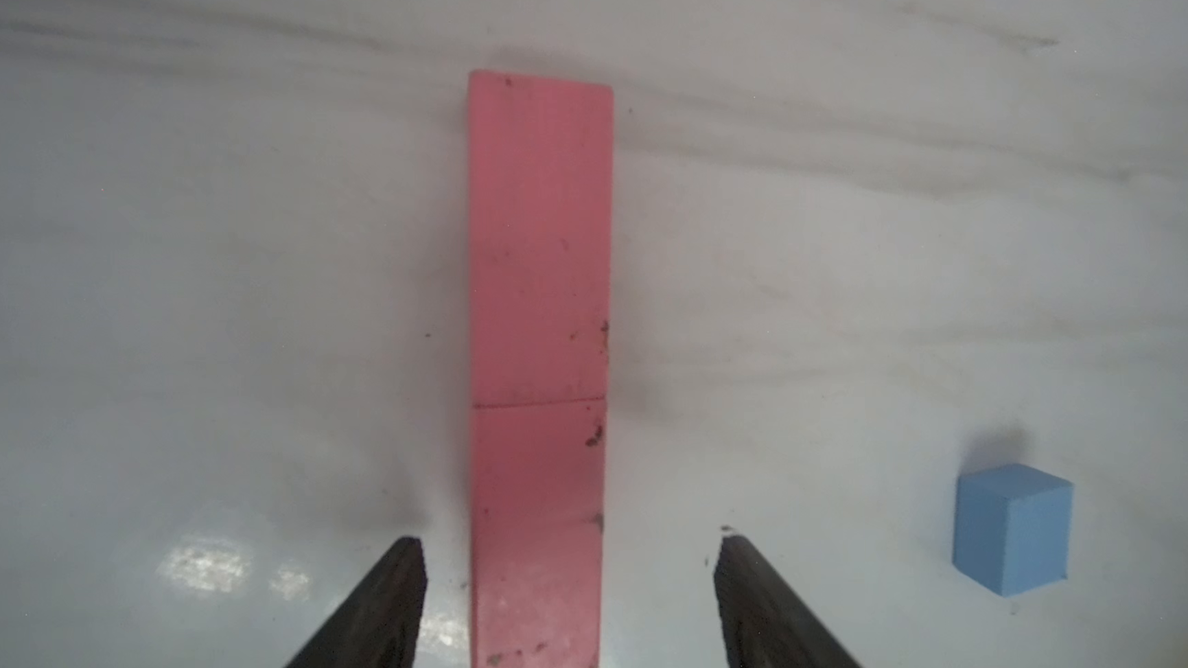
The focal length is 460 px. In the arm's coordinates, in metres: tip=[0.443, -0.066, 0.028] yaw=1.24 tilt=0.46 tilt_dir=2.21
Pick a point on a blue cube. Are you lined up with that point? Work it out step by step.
Blue cube: pixel (1016, 504)
Where the gripper would land: (569, 554)
Offset right in the image ≈ 0.137 m
Offset up in the image ≈ -0.010 m (measured in the arm's xy plane; from this camera angle, the point appears above the landing spot)
Image right, in the arm's axes = (cos(yaw), sin(yaw)) = (cos(1.24), sin(1.24)) = (0.325, 0.946)
Image up, in the arm's axes = (-sin(yaw), cos(yaw)) = (-0.946, 0.325)
Move = offset right * image right + offset up * image up = 0.137 * (0.325, 0.946) + (-0.010) * (-0.946, 0.325) = (0.054, 0.126) m
Target = tip + move = (0.443, -0.066) + (0.054, 0.126) = (0.497, 0.060) m
Distance to move = sqrt(0.054^2 + 0.126^2) = 0.137 m
Lined up (within 0.02 m)? 0.137 >= 0.02, so no
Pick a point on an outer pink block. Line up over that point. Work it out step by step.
Outer pink block: pixel (540, 123)
Where the gripper would land: (569, 554)
Offset right in the image ≈ -0.006 m
Offset up in the image ≈ 0.082 m
Image right, in the arm's axes = (cos(yaw), sin(yaw)) = (cos(1.24), sin(1.24)) = (0.325, 0.946)
Image up, in the arm's axes = (-sin(yaw), cos(yaw)) = (-0.946, 0.325)
Move = offset right * image right + offset up * image up = -0.006 * (0.325, 0.946) + 0.082 * (-0.946, 0.325) = (-0.080, 0.021) m
Target = tip + move = (0.443, -0.066) + (-0.080, 0.021) = (0.363, -0.045) m
Distance to move = sqrt((-0.080)^2 + 0.021^2) = 0.083 m
Already lined up (within 0.02 m)? 0.083 >= 0.02, so no
